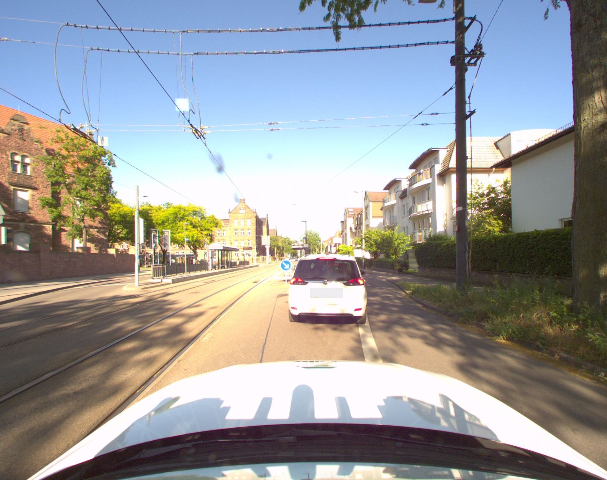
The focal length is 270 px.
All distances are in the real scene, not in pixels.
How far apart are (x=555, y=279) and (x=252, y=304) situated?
7.88 metres

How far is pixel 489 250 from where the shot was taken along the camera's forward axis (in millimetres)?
11450

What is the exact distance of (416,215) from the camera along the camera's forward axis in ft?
89.4

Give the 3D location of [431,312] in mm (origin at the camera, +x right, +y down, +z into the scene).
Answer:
(3649, 2024, 7567)

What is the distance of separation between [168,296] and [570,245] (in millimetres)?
13003

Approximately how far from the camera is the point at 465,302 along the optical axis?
7.14 m

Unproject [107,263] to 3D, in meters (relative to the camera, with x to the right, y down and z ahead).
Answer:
(-20.23, 2.44, 28.94)

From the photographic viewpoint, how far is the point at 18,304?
34.5ft

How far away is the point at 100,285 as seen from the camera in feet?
58.4

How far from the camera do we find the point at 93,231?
125 ft

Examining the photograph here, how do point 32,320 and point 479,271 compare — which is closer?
point 32,320

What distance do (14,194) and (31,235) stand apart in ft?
15.0

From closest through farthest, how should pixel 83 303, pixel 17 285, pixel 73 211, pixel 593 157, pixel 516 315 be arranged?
pixel 593 157 < pixel 516 315 < pixel 83 303 < pixel 17 285 < pixel 73 211

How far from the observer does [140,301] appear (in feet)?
34.5

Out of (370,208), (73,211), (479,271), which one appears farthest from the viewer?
(370,208)

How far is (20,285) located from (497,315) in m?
23.8

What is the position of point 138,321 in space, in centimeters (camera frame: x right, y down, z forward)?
(-417, 206, 698)

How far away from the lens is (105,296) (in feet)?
39.3

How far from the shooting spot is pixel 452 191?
23.4 meters

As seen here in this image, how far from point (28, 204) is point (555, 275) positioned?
45418mm

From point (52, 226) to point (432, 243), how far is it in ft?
139

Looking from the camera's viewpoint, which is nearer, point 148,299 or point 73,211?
point 148,299

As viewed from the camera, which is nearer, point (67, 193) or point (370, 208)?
point (67, 193)
